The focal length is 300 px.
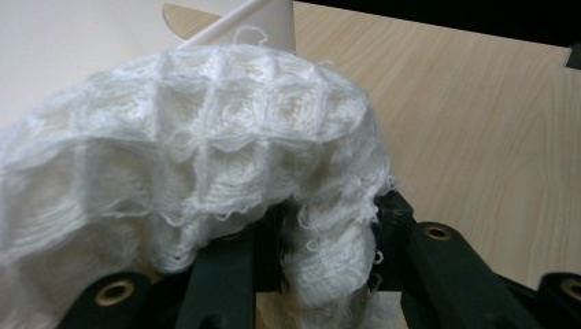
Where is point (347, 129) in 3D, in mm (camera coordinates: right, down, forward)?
(13, -8, 70)

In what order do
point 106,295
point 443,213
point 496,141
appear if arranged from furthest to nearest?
point 496,141 > point 443,213 > point 106,295

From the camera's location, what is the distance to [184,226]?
0.209ft

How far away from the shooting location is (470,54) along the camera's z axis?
0.312 m

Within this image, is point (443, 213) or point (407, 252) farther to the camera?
point (443, 213)

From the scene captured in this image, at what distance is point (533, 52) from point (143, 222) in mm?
390

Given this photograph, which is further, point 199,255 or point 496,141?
point 496,141

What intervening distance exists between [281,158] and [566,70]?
351mm

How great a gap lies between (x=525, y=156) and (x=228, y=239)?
0.816ft

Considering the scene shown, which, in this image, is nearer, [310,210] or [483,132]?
[310,210]

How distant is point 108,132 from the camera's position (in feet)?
0.186

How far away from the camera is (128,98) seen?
2.46 inches

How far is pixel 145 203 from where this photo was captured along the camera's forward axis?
62 millimetres

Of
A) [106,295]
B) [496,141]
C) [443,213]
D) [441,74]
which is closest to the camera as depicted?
[106,295]

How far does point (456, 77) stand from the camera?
29.1 centimetres

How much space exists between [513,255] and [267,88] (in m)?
0.195

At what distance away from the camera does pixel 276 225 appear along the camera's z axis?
0.249 ft

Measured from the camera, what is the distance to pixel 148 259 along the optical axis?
0.065 m

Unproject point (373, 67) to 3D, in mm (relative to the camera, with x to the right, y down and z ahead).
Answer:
(88, -103, 315)

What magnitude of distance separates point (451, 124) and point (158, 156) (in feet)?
0.839

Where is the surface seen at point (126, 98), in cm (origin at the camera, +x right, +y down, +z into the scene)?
(-3.5, -1.4, 6.3)

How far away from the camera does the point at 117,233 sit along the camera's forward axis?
61 millimetres

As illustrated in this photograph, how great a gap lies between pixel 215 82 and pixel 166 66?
1.3cm
